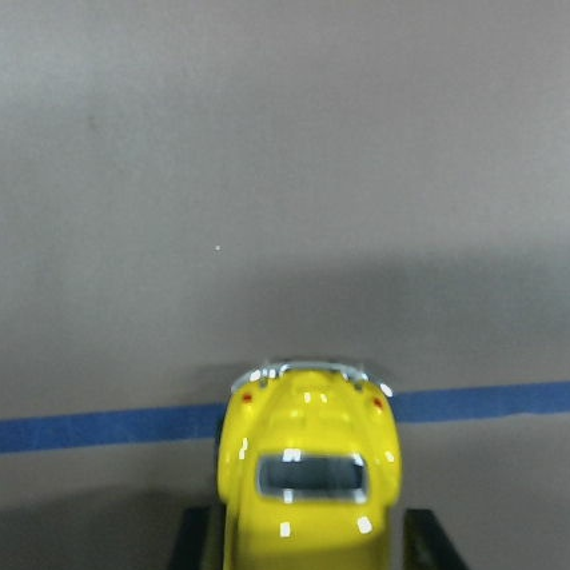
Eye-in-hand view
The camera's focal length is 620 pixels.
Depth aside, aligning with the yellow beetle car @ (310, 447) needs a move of 0 millimetres right and 28 millimetres up.
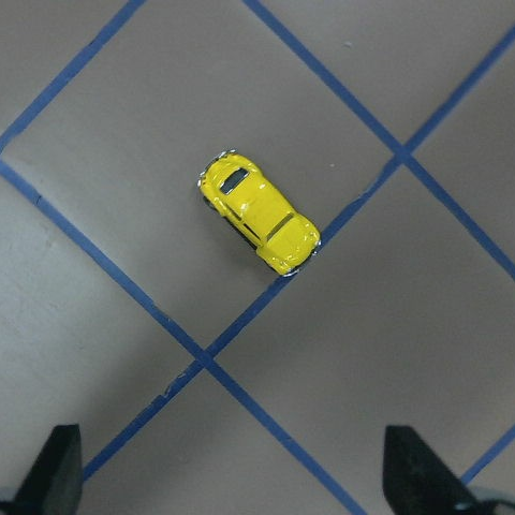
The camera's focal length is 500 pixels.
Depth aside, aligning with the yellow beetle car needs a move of 19 millimetres right and 86 millimetres up.
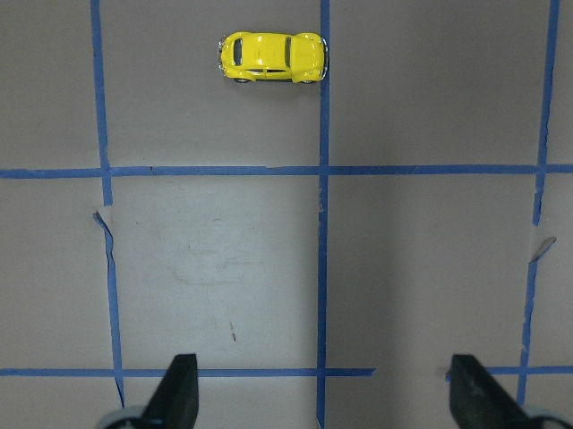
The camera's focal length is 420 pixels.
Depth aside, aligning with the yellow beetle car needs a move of 51 millimetres left and 185 millimetres up.
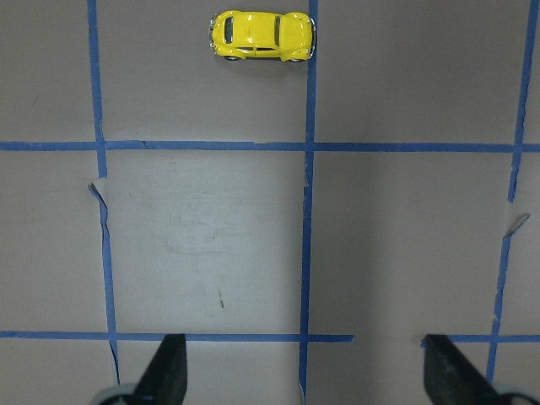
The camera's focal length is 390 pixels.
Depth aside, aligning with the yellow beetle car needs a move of 47 millimetres left and 203 millimetres up.
